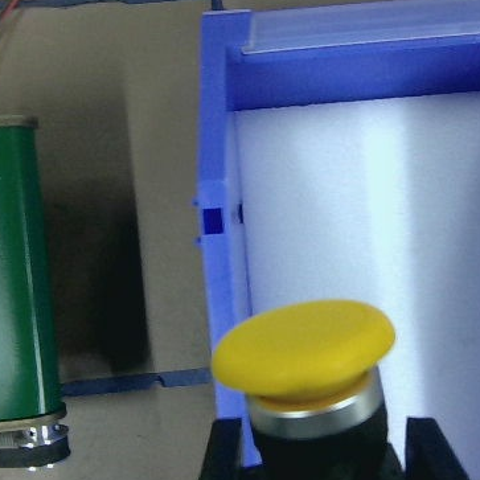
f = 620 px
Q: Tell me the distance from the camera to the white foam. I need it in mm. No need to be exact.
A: Roughly 355 mm
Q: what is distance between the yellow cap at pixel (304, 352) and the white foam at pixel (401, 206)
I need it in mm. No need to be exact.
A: Roughly 239 mm
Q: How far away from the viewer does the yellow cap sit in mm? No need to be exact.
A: Roughly 129 mm
